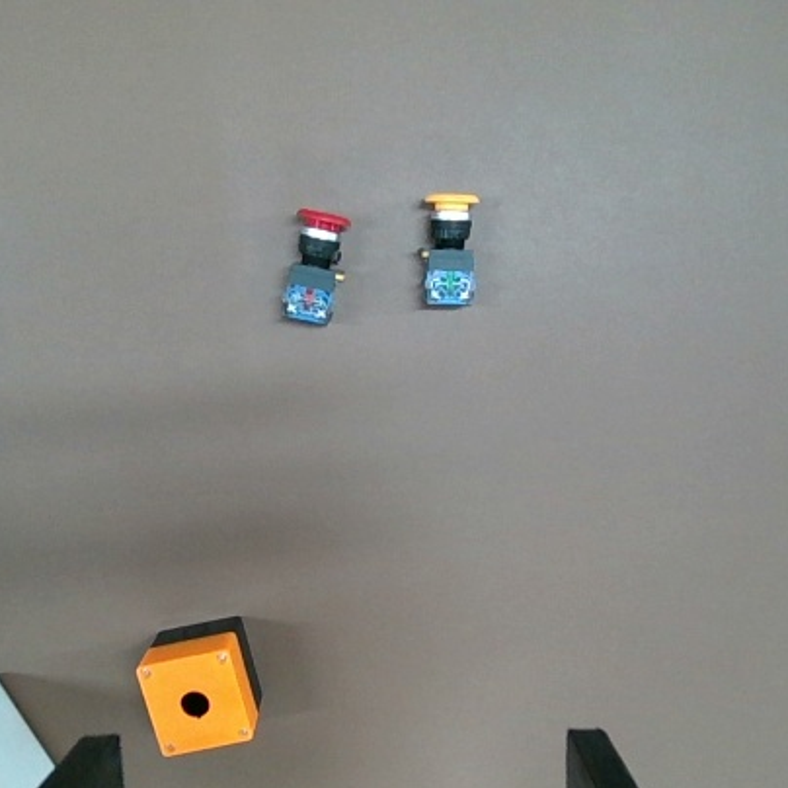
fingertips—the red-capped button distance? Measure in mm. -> 429 millimeters.
